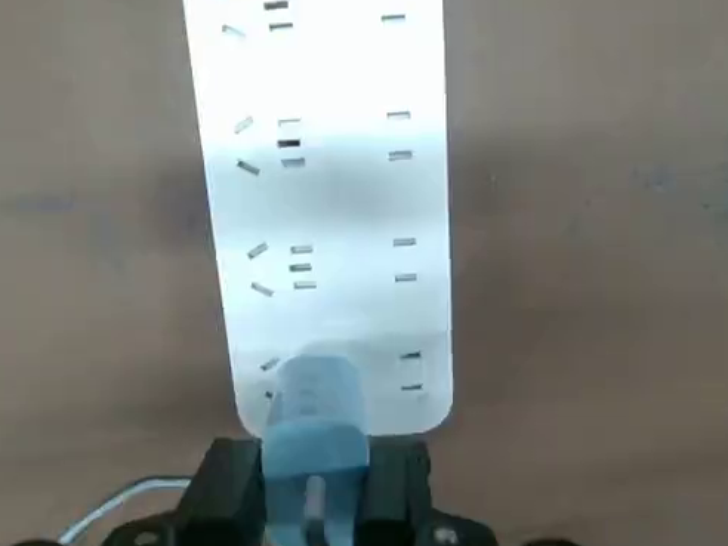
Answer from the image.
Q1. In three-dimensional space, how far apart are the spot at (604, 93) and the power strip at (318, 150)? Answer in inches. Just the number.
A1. 4.2

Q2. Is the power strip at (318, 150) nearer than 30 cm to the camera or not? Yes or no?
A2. Yes.

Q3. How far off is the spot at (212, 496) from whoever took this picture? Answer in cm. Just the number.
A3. 11.1

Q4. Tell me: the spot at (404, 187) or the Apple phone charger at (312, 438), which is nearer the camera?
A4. Apple phone charger at (312, 438)

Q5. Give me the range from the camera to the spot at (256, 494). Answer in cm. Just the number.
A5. 12.2

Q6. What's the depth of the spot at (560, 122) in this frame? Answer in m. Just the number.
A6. 0.211

